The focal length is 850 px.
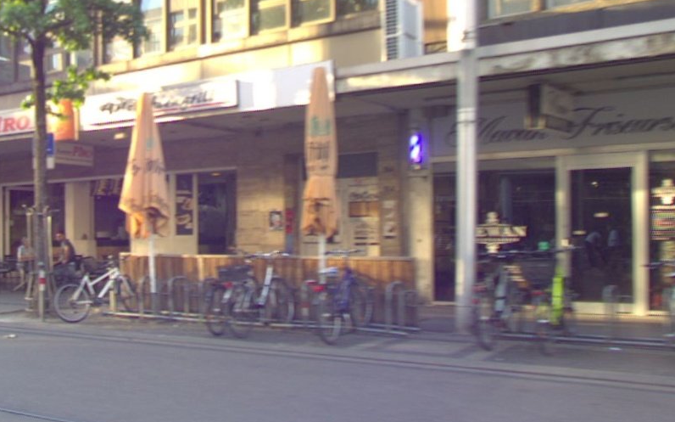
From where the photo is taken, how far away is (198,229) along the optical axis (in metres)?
17.9

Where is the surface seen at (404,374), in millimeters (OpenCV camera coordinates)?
(641, 1599, 8846)

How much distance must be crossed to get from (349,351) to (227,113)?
5.20m

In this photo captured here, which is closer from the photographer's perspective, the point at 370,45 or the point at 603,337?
the point at 603,337

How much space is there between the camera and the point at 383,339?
1117cm

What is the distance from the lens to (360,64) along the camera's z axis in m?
12.8

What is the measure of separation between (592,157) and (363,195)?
4.03m

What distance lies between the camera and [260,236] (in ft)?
54.9

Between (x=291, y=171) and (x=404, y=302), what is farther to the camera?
(x=291, y=171)

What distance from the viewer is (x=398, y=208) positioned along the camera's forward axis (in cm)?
1539

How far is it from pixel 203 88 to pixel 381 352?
19.3ft

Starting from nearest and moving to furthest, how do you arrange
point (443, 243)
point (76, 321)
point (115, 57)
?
point (76, 321), point (443, 243), point (115, 57)

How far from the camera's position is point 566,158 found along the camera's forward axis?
14.2 m

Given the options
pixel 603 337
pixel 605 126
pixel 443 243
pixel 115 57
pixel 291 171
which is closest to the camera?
pixel 603 337

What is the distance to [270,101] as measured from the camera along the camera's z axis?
13.5 m

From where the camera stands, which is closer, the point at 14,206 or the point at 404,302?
the point at 404,302

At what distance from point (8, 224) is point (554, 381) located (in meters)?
15.9

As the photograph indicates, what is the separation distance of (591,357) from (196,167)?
9709 mm

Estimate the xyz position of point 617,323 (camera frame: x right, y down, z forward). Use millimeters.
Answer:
(3773, 1518, 12754)

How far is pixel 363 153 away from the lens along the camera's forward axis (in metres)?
16.3

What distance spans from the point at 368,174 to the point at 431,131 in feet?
5.31

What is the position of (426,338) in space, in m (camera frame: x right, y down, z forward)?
(1.09, 1.60, 11.35)

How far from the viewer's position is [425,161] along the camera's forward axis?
15235mm
